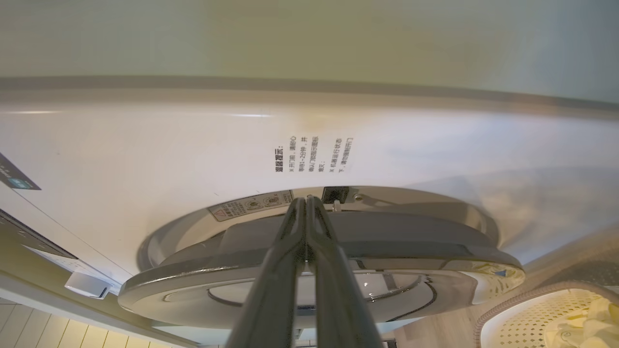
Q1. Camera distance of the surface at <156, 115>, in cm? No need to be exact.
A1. The surface at <156, 115> sits about 11 centimetres away.

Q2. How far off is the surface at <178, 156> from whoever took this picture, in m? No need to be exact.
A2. I'd say 0.13 metres.

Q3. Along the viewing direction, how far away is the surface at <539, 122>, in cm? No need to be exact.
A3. Maybe 12 centimetres.

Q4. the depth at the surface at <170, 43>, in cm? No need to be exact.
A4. The surface at <170, 43> sits about 9 centimetres away.

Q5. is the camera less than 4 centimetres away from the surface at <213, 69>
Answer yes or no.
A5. no

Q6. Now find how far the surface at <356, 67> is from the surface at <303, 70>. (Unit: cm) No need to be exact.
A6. It comes to 2 centimetres.

